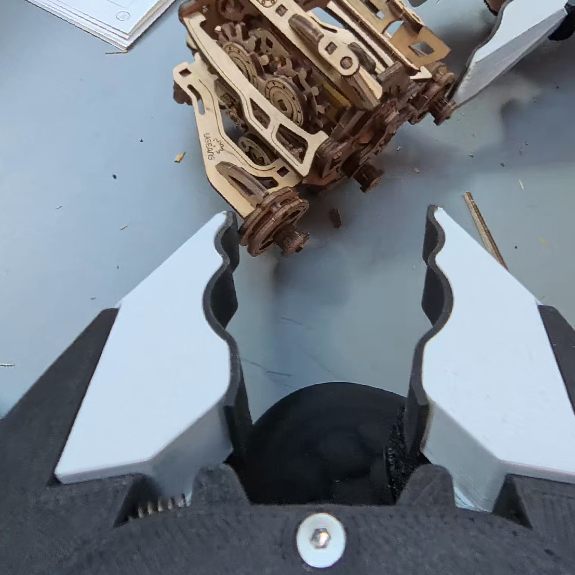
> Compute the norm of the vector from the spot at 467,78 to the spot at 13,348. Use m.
Looks like 0.214 m.
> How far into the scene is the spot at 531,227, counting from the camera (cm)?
The spot at 531,227 sits about 21.5 cm away.
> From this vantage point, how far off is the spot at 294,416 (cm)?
Somewhere near 15.4 cm.
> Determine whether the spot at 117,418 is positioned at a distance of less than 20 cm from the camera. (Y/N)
Y
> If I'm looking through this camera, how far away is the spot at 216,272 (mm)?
The spot at 216,272 sits about 104 mm away.
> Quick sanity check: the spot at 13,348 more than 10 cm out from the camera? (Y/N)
Y
